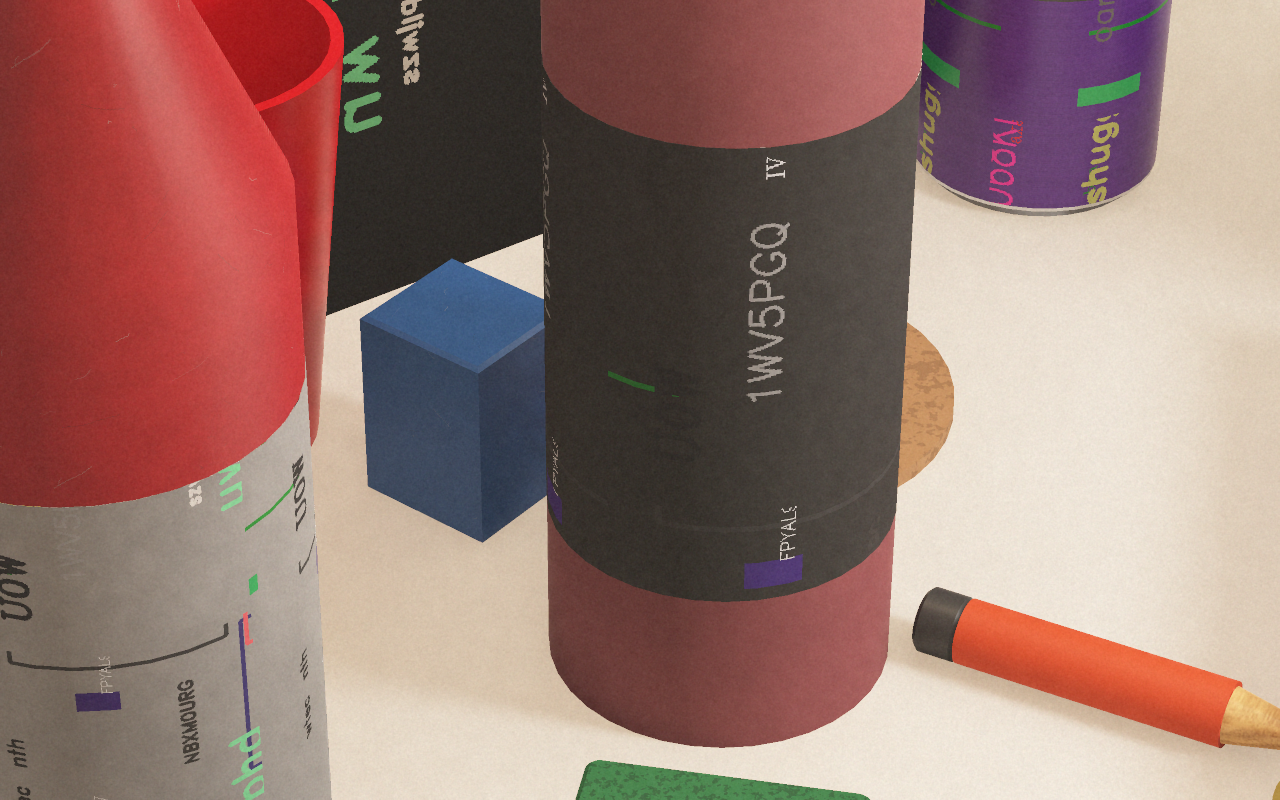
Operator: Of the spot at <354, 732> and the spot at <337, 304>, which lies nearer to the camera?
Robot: the spot at <354, 732>
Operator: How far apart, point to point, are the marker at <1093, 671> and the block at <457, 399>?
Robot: approximately 15.5cm
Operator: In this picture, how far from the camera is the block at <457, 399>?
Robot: approximately 80.7cm
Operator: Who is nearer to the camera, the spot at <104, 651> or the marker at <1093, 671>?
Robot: the spot at <104, 651>
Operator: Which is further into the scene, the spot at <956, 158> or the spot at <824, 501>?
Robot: the spot at <956, 158>
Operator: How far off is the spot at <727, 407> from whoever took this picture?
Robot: approximately 71.6cm
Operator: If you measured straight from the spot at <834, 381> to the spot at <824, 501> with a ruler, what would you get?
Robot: approximately 3.0cm
